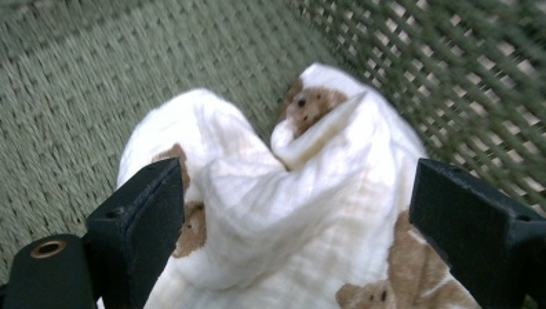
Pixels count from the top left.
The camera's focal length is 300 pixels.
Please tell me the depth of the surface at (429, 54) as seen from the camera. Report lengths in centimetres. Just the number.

14.7

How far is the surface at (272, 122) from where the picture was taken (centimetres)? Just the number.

19.7

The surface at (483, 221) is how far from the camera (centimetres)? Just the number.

7.0

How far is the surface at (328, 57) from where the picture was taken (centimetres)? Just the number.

21.4

